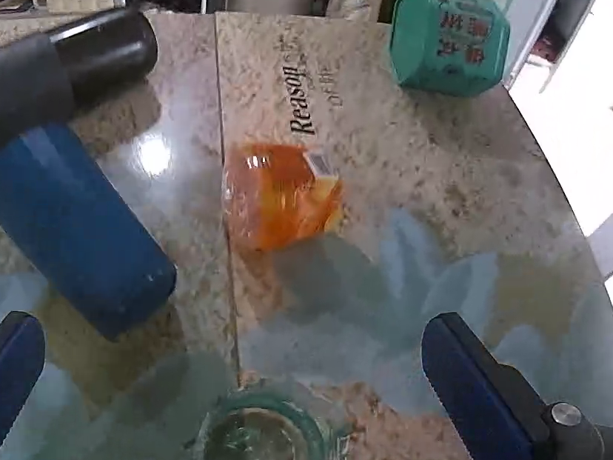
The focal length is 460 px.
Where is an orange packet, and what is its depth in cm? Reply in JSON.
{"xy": [280, 198], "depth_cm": 25.3}
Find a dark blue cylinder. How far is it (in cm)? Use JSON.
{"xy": [80, 232], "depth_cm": 22.5}
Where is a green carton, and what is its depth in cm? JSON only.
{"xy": [450, 39], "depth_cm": 35.4}
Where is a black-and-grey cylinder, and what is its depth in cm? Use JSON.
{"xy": [47, 80], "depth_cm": 29.9}
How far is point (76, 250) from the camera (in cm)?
22.1
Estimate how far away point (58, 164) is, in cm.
24.0
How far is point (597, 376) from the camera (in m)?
0.247
